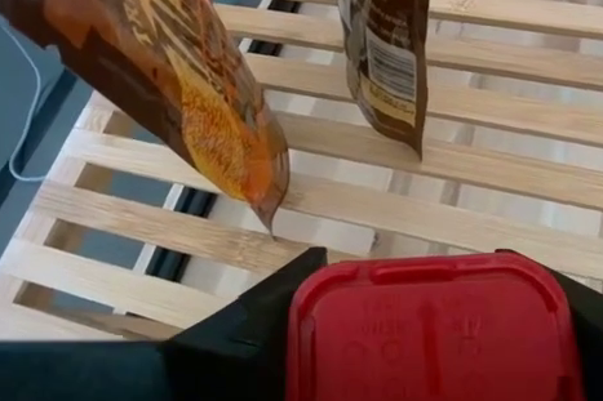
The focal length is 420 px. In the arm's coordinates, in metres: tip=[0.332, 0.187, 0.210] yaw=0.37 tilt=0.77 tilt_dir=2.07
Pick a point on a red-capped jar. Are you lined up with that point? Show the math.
Red-capped jar: pixel (431, 339)
Spot straight below the gripper: (408, 303)
Gap right in the image ≈ 0.005 m
Gap up in the image ≈ -0.020 m
Image right, in the arm's axes = (cos(yaw), sin(yaw)) = (cos(0.37), sin(0.37)) = (0.932, 0.362)
Image up, in the arm's axes = (-sin(yaw), cos(yaw)) = (-0.362, 0.932)
Move = gap right × image right + gap up × image up = 0.005 × (0.932, 0.362) + (-0.020) × (-0.362, 0.932) = (0.012, -0.017) m
New position = tip + move = (0.332, 0.187) + (0.012, -0.017) = (0.344, 0.170) m
Length of the move = √(0.012² + (-0.017)²) = 0.021 m
Lined up (within 0.02 m)? 0.021 ≥ 0.02, so no
